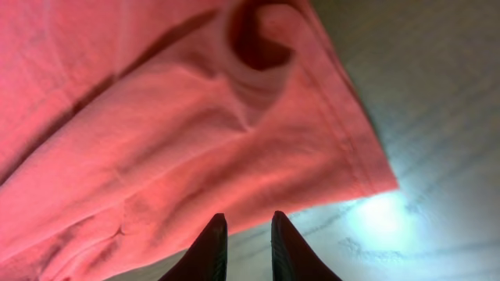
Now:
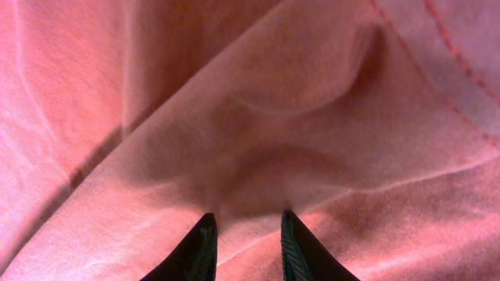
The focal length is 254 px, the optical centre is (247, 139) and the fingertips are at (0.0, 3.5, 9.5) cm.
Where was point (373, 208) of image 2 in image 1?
[262, 143]
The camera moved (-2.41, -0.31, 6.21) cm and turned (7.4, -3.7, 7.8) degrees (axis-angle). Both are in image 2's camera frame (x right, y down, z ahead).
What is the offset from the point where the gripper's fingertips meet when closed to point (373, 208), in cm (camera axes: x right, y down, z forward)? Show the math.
Match in image 1: (262, 143)
Lens distortion: small
Corrected for the turn = (262, 143) rotated by (-7.4, 3.7, -7.8) degrees = (281, 173)
Disparity in x = 281 - 373 = -92 px
Pixels from centre = 281 - 247 = 34 px
Depth = (focal length · move right - pixels from centre · move ahead) / disparity = (254 · (-2.41) - 34 · 6.21) / (-92) = (-612.14 - 211.14) / (-92) = -823.28 / (-92) = 8.9 cm
Right of the camera = (x - centre x) · depth / focal length = (373 - 247) · 8.9 / 254 = 4.4 cm
Down from the camera = (y - centre y) · depth / focal length = (208 - 139) · 8.9 / 254 = 2.4 cm
From the fingertips = (right, down, depth) - fingertips = (4.4, 2.4, 8.9) - (0.0, 3.5, 9.5) = (4.4, -1.1, -0.6) cm
Is that point where the fingertips would close? maybe
